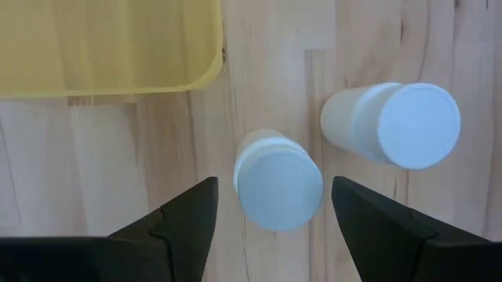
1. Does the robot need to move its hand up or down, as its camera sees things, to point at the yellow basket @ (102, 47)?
up
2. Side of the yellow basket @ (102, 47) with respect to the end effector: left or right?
left
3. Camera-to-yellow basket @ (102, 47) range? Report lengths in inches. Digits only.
6.3
